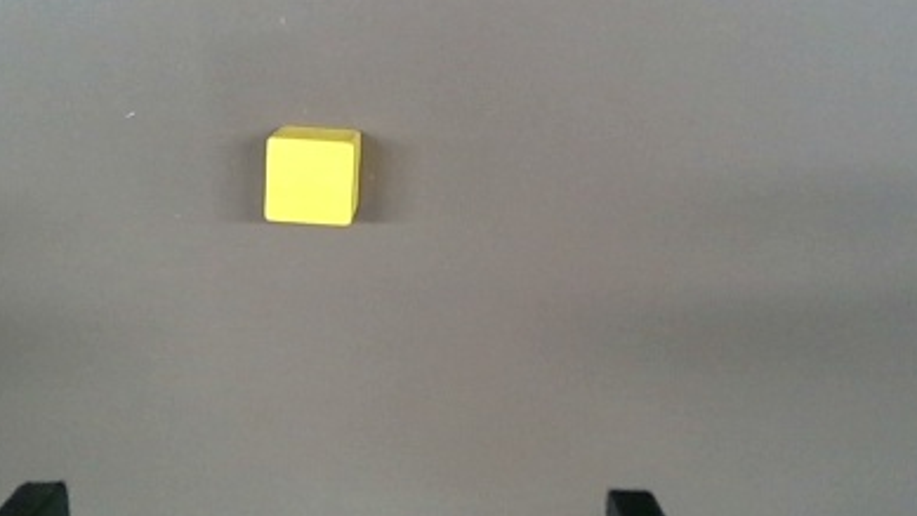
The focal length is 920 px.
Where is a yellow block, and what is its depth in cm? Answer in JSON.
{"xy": [309, 159], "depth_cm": 51.7}
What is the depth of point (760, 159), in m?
0.558
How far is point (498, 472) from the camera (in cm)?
60.7
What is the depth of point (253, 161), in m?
0.569
